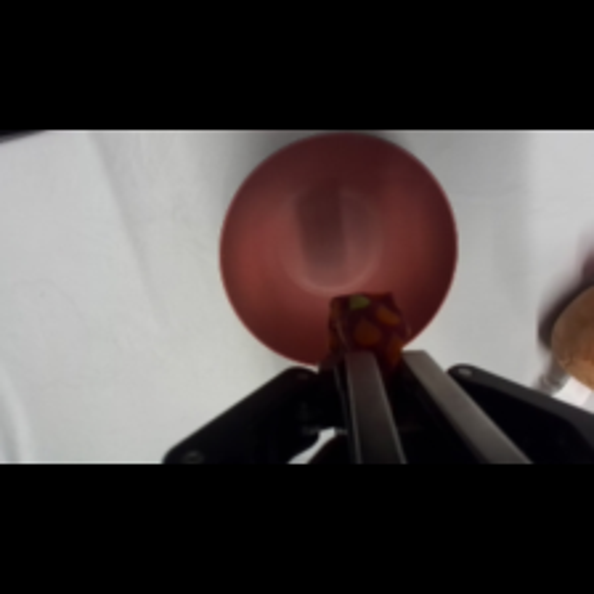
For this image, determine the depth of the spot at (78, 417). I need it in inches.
It's about 13.8 in away.

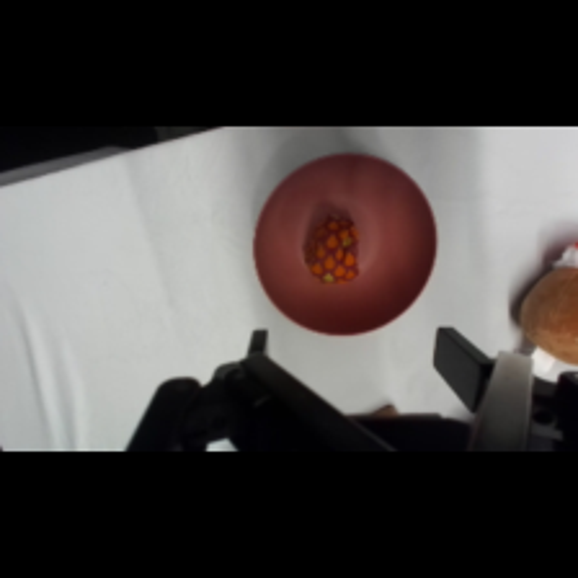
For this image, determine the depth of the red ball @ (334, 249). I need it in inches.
It's about 11.8 in away.

